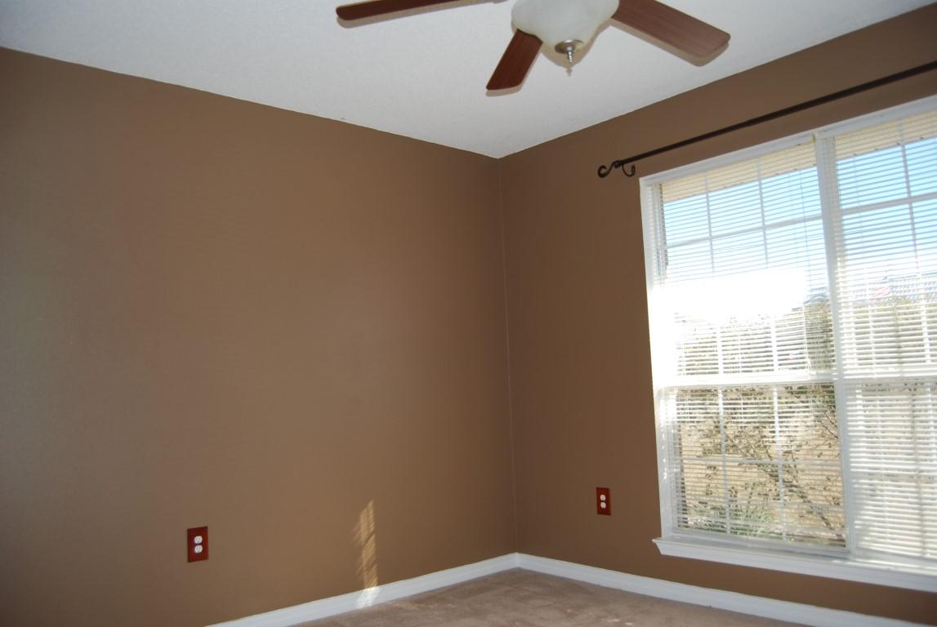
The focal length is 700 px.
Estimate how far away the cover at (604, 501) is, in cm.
358.0
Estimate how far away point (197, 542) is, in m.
2.869
